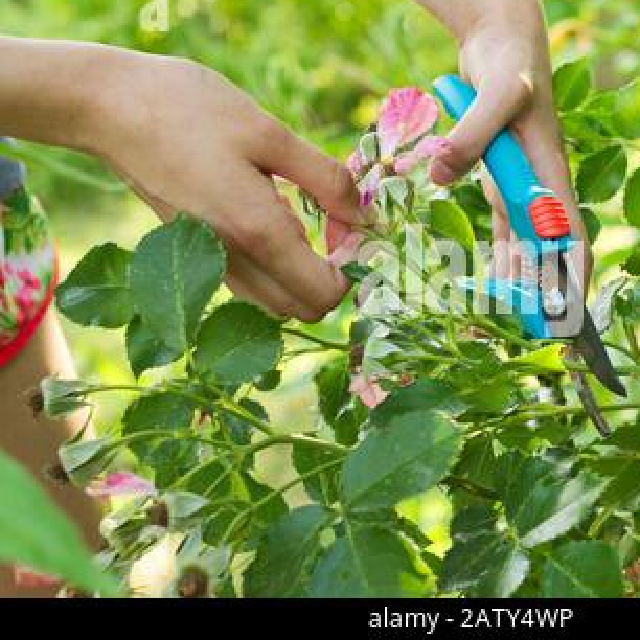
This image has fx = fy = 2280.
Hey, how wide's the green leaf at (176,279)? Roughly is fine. 4 cm
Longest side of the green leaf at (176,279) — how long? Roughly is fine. 6 cm
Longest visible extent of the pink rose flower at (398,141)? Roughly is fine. 6 cm
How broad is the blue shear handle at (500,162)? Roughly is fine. 2 cm
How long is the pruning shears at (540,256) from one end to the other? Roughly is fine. 18 cm
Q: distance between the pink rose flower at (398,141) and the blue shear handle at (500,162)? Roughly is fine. 8 cm
